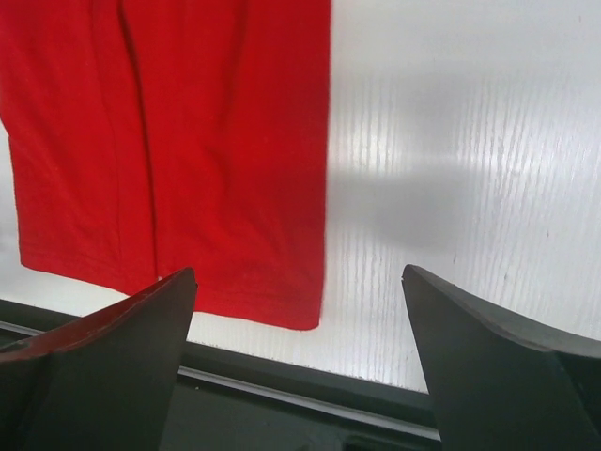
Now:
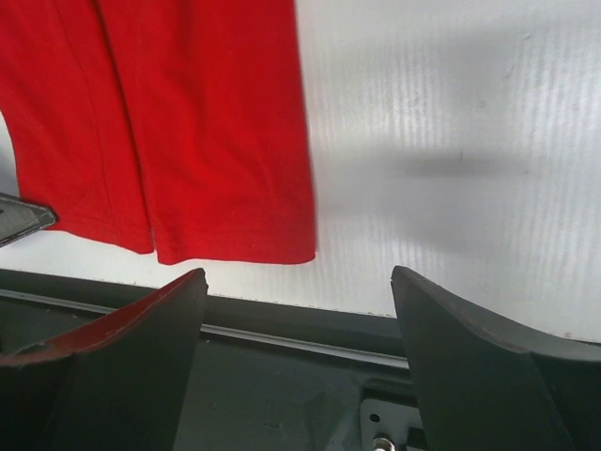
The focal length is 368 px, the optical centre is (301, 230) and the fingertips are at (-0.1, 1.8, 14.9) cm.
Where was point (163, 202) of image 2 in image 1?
[176, 256]
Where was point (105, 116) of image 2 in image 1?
[128, 170]
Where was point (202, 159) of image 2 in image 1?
[223, 225]
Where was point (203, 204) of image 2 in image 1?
[217, 264]
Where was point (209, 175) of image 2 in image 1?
[228, 240]
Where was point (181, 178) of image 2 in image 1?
[199, 238]
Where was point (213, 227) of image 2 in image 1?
[224, 287]
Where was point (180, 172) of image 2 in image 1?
[199, 233]
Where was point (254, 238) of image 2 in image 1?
[263, 301]
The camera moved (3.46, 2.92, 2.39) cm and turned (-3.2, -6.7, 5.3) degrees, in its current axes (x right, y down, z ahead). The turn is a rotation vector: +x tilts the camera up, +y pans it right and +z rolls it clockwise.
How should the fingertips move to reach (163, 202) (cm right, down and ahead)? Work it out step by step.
Match in image 1: (176, 256)
Lens distortion: small
Corrected for the turn = (176, 256) rotated by (3.2, 6.7, -5.3) degrees = (224, 244)
Disparity in x = 224 - 163 = 61 px
Pixels from centre = 224 - 301 = -77 px
Depth = (focal length * move right - pixels from centre * move ahead) / disparity = (368 * 3.46 - (-77) * 2.39) / 61 = (1273.28 - (-184.03)) / 61 = 1457.31 / 61 = 23.9 cm
Right of the camera = (x - centre x) * depth / focal length = (163 - 301) * 23.9 / 368 = -9.0 cm
Down from the camera = (y - centre y) * depth / focal length = (202 - 230) * 23.9 / 368 = -1.8 cm
From the fingertips = (right, down, depth) - fingertips = (-9.0, -1.8, 23.9) - (-0.1, 1.8, 14.9) = (-8.9, -3.6, 9.0) cm
Would the fingertips close on that exact spot? no
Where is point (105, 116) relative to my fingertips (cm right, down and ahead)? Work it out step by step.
Match in image 1: (128, 170)
Lens distortion: small
Corrected for the turn = (128, 170) rotated by (3.2, 6.7, -5.3) degrees = (171, 166)
Disparity in x = 171 - 105 = 66 px
Pixels from centre = 171 - 301 = -130 px
Depth = (focal length * move right - pixels from centre * move ahead) / disparity = (368 * 3.46 - (-130) * 2.39) / 66 = (1273.28 - (-310.7)) / 66 = 1583.98 / 66 = 24.0 cm
Right of the camera: about -13.0 cm
Down from the camera: about -7.5 cm
From the fingertips = (right, down, depth) - fingertips = (-13.0, -7.5, 24.0) - (-0.1, 1.8, 14.9) = (-12.9, -9.3, 9.1) cm
Would the fingertips close on that exact spot? no
